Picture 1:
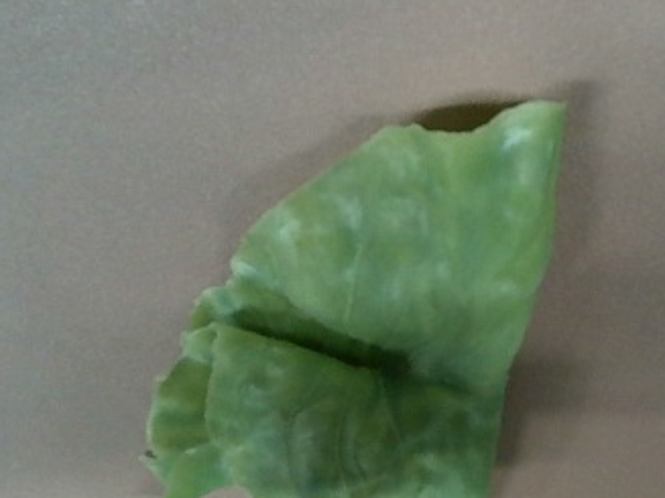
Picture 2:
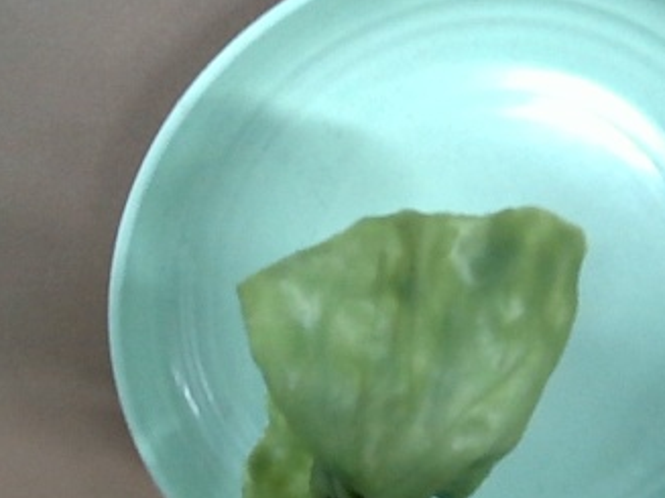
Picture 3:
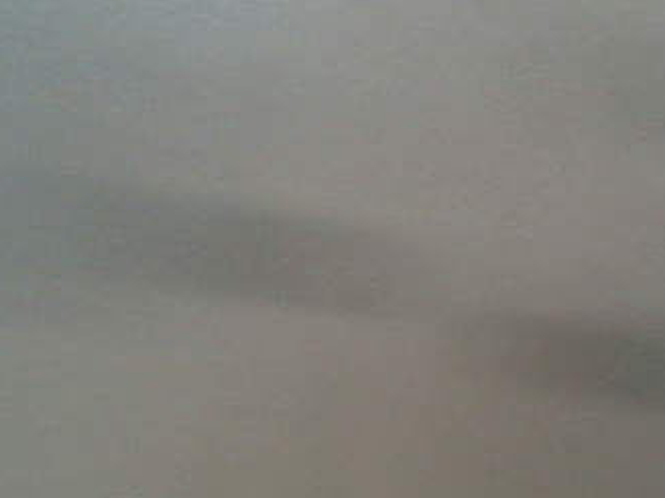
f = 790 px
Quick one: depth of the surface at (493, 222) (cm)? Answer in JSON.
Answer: {"estimate_cm": 27.0}
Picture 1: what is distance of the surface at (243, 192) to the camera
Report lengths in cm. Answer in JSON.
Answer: {"estimate_cm": 17.0}
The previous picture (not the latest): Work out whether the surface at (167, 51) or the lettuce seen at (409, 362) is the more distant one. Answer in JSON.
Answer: {"estimate": "surface at (167, 51)"}
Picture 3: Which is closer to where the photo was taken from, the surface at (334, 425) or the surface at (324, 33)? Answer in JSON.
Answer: {"estimate": "surface at (324, 33)"}
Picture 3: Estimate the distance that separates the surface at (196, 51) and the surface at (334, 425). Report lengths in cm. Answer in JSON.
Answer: {"estimate_cm": 14.7}
